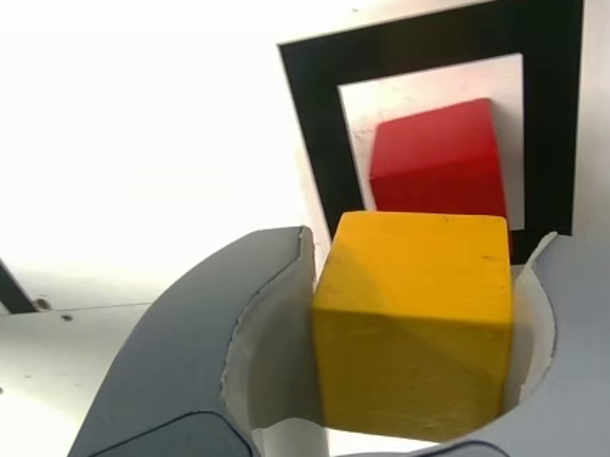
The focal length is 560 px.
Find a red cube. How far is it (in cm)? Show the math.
Location: (434, 158)
Edges: (370, 175), (498, 157)
Apparent span = sqrt((498 - 370)^2 + (175 - 157)^2) = 129 px
True span: about 3.9 cm
Distance from the camera = focal length * true span / apparent span = 560 * 3.9 / 129 = 16.9 cm
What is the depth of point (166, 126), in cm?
21.8
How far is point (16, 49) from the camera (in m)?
0.21
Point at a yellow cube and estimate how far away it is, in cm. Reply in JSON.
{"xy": [411, 308], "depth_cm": 10.3}
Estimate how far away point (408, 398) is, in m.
0.11
